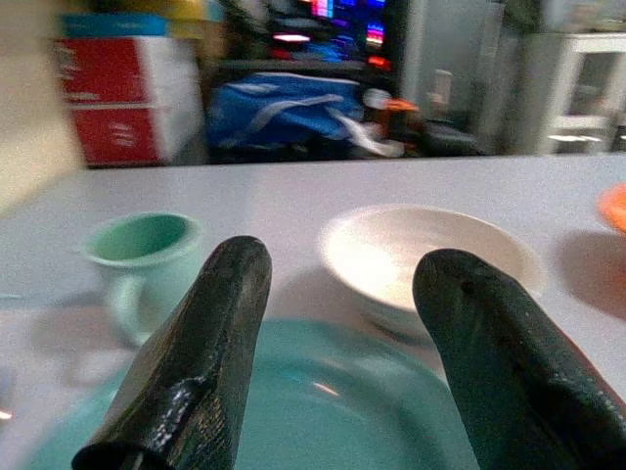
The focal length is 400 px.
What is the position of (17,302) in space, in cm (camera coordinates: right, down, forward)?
(-25.6, 6.1, 34.2)

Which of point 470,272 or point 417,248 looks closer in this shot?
point 470,272

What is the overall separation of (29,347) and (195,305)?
0.300m

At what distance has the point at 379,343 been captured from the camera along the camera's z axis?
246 millimetres

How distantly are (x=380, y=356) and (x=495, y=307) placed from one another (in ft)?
0.588

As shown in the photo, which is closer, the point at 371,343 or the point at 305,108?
the point at 371,343

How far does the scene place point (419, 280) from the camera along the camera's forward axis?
0.100 metres

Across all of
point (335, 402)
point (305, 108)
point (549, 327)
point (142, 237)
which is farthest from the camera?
point (305, 108)

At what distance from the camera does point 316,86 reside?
0.770 meters

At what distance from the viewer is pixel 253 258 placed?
0.287ft

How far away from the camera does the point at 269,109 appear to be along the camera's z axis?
0.729 metres

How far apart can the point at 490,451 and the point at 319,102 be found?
0.728m

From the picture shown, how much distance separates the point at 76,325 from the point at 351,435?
232mm

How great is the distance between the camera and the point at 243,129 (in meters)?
0.765

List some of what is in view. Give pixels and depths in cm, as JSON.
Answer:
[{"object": "blue bag", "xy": [285, 108], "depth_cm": 72.7}]

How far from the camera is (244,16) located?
43.41 inches

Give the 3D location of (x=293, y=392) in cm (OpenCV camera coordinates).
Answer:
(-1.1, 9.5, 23.3)

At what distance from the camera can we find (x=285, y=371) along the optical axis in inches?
9.51
